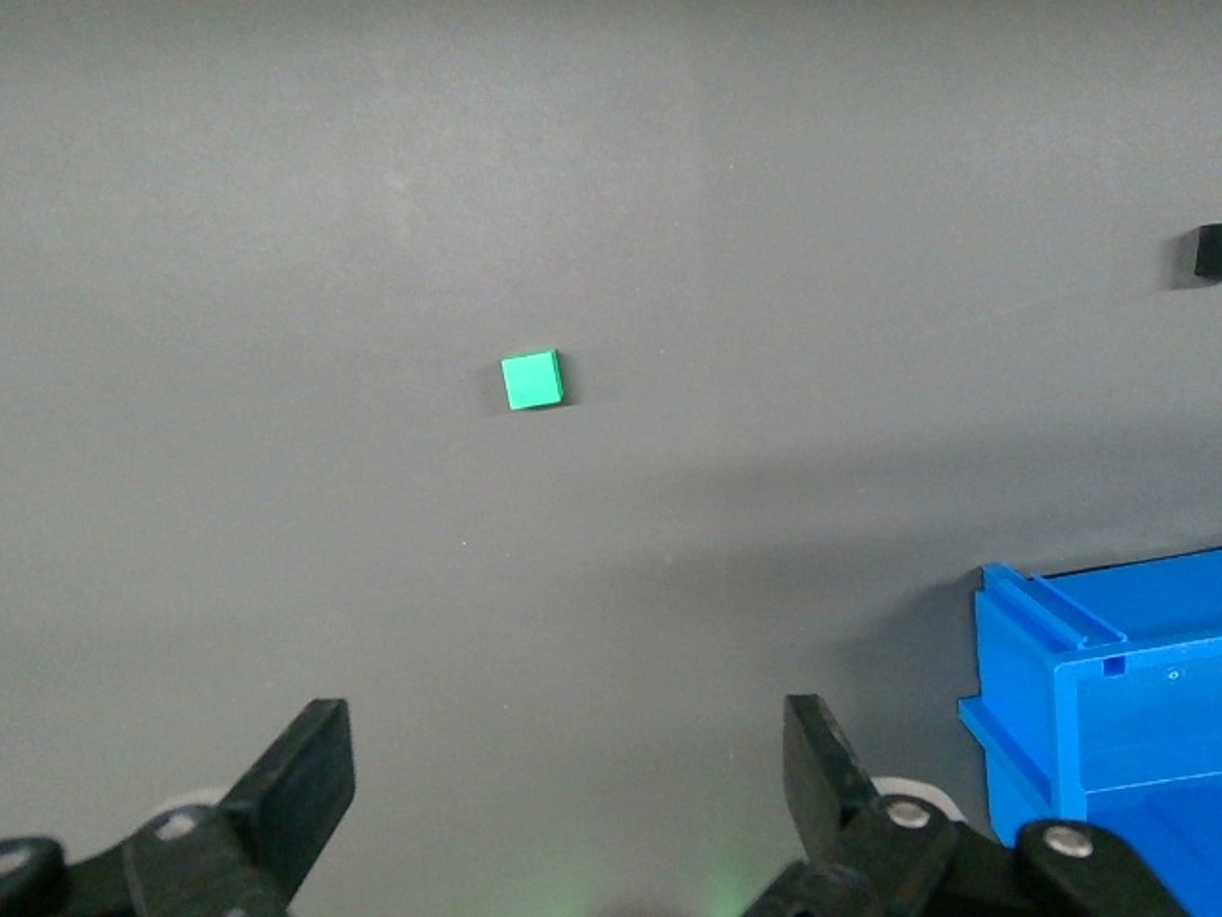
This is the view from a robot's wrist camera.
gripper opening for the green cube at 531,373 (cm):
3.7
